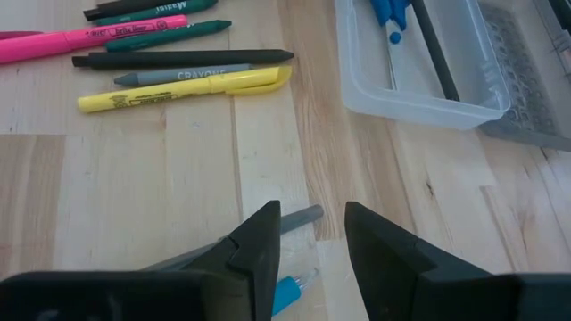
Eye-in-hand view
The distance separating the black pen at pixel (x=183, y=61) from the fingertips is 14.9 centimeters.
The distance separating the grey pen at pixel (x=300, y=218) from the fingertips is 7.3 centimeters.
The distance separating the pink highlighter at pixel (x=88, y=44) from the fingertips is 17.8 centimeters.
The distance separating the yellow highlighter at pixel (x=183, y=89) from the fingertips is 12.6 centimeters.
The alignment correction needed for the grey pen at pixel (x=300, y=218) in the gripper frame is 0.3 centimeters left and 4.0 centimeters down.
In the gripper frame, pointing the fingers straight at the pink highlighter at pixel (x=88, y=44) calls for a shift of 13.5 centimeters left and 6.2 centimeters up.
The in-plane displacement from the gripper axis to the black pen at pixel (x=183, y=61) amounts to 8.2 centimeters left and 5.1 centimeters up.
